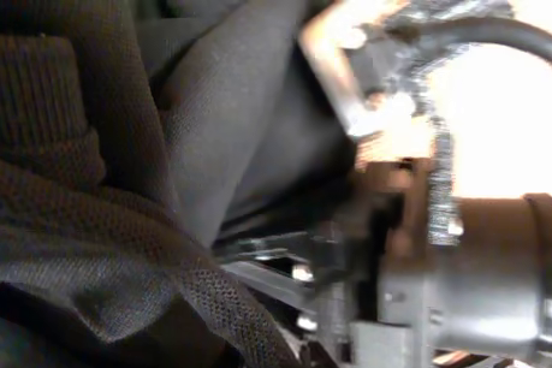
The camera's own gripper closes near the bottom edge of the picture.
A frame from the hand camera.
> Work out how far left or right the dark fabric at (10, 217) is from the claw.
48 millimeters to the left
